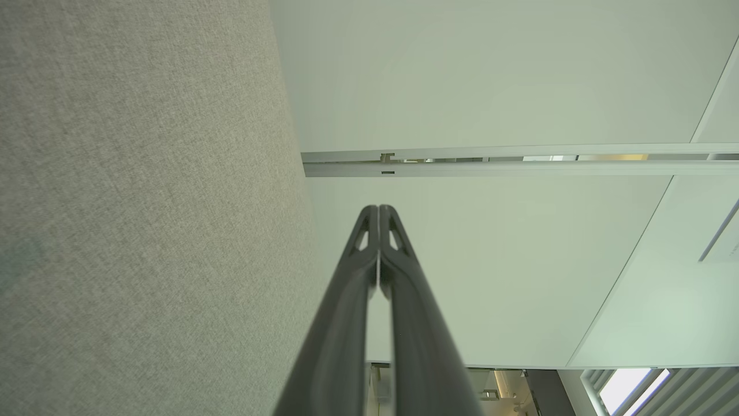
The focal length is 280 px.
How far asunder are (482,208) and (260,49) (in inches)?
27.19

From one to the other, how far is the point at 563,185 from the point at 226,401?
85.6cm

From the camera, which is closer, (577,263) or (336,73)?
(336,73)

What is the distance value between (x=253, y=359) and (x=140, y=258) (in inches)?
6.67

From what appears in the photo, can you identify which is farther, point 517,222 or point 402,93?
point 517,222

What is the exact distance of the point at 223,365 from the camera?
228mm

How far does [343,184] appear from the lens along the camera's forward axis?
30.88 inches

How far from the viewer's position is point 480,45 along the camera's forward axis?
591mm

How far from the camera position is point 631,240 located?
32.99 inches

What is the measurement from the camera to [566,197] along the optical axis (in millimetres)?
772

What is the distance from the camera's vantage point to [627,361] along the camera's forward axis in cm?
120.2

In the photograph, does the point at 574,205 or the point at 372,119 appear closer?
the point at 372,119

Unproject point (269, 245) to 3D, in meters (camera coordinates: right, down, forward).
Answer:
(-0.116, 0.055, 0.312)

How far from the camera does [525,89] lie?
631 millimetres

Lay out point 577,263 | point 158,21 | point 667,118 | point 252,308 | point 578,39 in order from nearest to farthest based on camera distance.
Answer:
point 158,21, point 252,308, point 578,39, point 667,118, point 577,263

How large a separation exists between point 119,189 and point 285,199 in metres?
0.217

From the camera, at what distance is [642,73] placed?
23.82 inches

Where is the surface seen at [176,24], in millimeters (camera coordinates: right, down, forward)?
(-136, -120, 188)

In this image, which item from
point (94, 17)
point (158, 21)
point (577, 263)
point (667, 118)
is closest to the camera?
point (94, 17)

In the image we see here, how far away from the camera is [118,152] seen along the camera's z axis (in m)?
0.146

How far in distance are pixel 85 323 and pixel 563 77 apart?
2.682 feet

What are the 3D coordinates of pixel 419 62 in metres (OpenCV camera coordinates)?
(0.104, -0.295, 0.614)

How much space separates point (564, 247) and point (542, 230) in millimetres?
109
